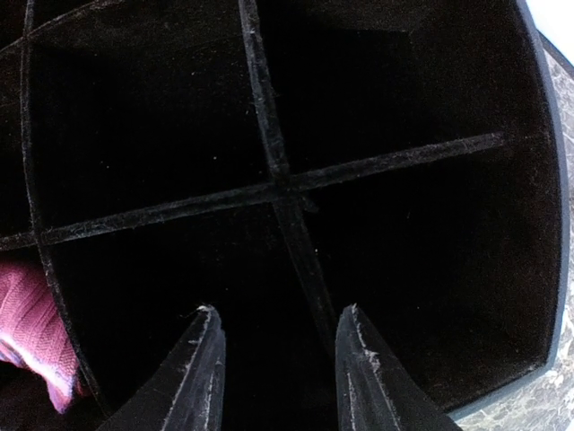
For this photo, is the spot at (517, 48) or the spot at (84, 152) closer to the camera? spot at (517, 48)
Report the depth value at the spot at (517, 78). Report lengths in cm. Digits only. 7.4
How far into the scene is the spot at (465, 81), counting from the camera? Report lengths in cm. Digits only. 10.1
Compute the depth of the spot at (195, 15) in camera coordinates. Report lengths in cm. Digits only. 10.1
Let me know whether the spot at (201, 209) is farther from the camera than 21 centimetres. No
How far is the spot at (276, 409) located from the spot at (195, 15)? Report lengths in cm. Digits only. 15.4
